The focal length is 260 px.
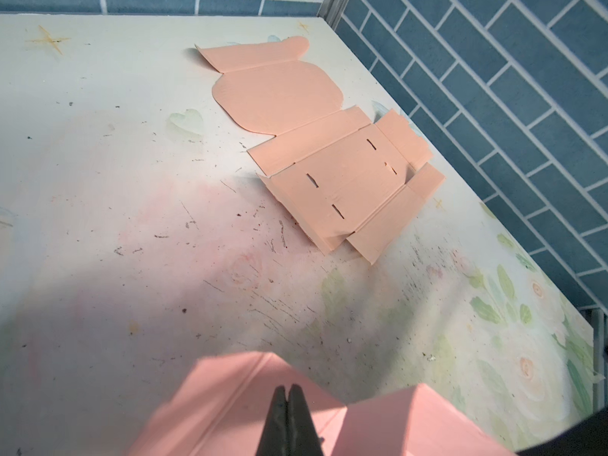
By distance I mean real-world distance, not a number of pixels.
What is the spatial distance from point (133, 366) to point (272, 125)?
271mm

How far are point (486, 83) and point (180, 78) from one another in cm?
48.8

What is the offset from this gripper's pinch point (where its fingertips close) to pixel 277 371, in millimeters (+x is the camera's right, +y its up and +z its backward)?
(-4, -1, -19)

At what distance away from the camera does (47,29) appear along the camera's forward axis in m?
0.245

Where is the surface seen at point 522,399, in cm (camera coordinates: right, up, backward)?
(25.1, -18.5, -29.9)

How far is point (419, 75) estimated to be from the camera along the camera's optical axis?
53.6 cm

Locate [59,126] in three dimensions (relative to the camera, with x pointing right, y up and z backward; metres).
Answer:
(-0.204, 0.079, -0.205)

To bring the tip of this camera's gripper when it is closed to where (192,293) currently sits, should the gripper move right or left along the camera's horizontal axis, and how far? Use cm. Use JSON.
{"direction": "left", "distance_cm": 8.0}

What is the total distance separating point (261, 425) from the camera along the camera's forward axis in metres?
0.100

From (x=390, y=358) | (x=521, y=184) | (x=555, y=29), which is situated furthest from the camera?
(x=521, y=184)

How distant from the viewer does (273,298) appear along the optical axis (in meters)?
0.218

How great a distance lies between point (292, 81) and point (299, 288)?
0.291 m

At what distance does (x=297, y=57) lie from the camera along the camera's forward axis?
422 mm

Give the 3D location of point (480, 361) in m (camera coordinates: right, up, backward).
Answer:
(0.200, -0.143, -0.296)

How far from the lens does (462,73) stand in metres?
0.491

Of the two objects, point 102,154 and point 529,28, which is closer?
point 102,154

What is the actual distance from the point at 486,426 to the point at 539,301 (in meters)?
0.251

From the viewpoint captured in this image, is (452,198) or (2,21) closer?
(2,21)

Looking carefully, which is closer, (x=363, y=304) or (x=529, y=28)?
(x=363, y=304)

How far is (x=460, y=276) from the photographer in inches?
13.92

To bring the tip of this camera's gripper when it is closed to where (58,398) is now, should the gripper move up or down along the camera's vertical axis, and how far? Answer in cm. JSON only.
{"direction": "down", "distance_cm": 3.3}

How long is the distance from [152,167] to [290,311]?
173 mm

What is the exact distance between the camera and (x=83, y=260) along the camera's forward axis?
0.168 m

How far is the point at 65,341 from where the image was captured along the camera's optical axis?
0.144m

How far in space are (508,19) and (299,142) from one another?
0.382m

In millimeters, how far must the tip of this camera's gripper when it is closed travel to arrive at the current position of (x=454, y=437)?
68

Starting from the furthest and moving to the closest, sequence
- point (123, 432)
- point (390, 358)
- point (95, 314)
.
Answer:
point (390, 358) > point (95, 314) > point (123, 432)
